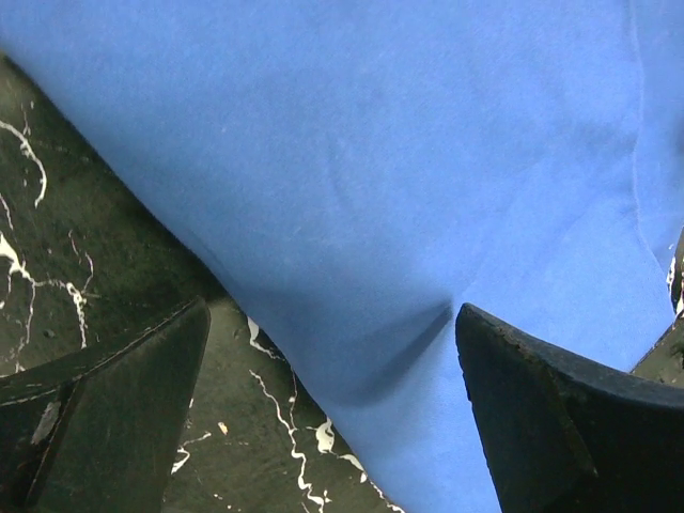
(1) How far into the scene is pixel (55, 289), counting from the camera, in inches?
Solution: Approx. 6.0 in
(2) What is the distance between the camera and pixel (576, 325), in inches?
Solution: Approx. 7.1 in
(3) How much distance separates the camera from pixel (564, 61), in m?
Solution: Approx. 0.136 m
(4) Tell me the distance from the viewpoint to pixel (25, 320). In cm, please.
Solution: Approx. 15.1 cm
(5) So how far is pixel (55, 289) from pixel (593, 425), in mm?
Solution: Approx. 170 mm
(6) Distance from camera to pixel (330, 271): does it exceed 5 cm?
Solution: Yes
